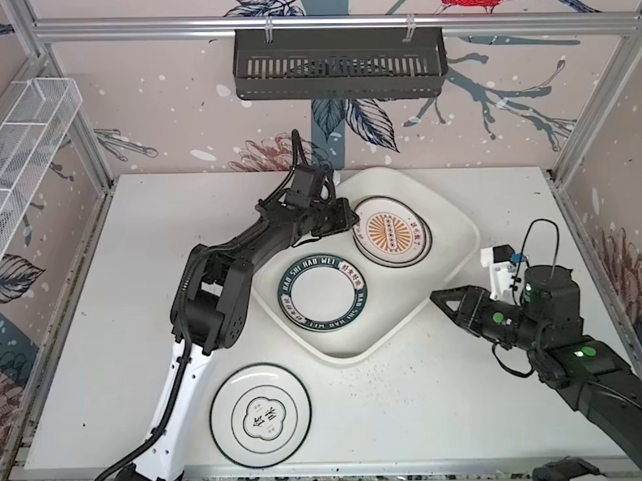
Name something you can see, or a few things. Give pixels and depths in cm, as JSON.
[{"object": "black rim flower plate front", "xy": [261, 416], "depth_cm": 84.9}]
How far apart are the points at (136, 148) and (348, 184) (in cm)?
54.8
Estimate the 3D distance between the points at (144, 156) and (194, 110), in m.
0.205
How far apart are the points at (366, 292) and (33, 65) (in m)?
0.815
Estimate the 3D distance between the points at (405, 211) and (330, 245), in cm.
20.0
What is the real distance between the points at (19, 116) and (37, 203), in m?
0.203
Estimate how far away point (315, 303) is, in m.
0.969
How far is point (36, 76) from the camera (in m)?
0.939
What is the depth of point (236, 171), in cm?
127.0
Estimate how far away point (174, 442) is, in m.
0.652
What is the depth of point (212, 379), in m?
0.695
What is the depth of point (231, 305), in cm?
64.9
